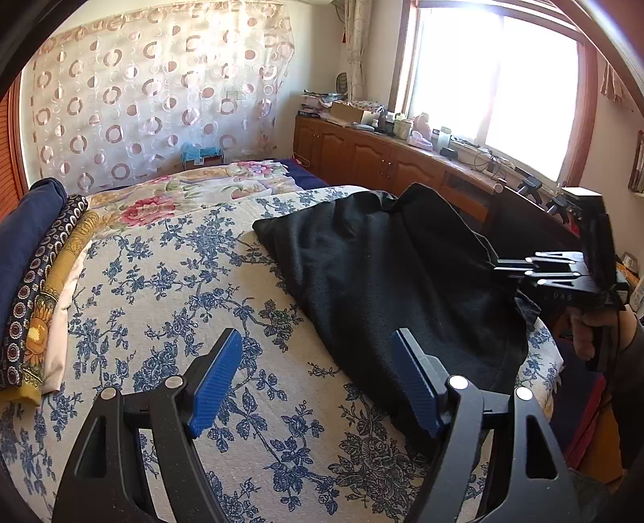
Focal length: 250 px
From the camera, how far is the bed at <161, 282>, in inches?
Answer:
8.8 inches
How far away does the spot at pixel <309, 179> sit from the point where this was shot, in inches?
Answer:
48.8 inches
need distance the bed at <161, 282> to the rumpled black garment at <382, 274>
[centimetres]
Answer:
23.1 centimetres
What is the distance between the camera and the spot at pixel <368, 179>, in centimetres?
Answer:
156.6 centimetres
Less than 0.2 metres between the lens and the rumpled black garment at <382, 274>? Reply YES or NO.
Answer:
NO
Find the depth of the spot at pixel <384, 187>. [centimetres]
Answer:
148.2 centimetres
